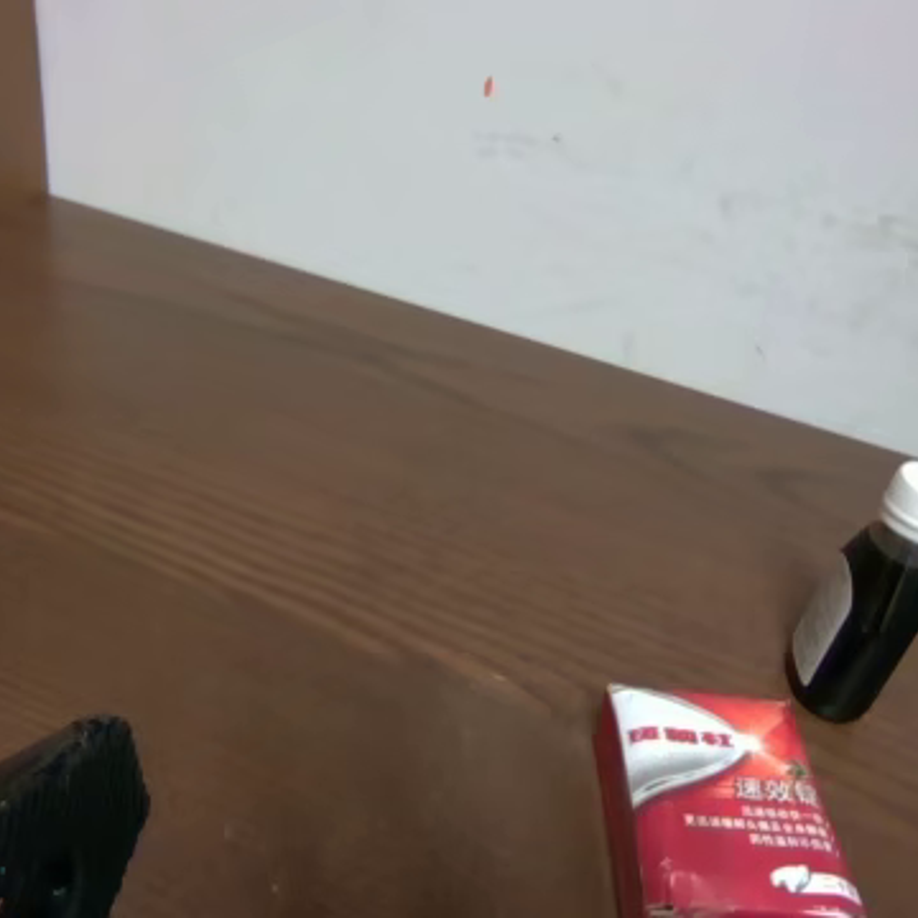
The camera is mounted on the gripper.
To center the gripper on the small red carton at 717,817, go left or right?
right
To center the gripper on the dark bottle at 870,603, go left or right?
right
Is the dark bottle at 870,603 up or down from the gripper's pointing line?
down
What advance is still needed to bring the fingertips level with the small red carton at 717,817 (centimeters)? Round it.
11
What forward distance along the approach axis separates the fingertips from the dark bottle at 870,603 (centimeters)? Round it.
20
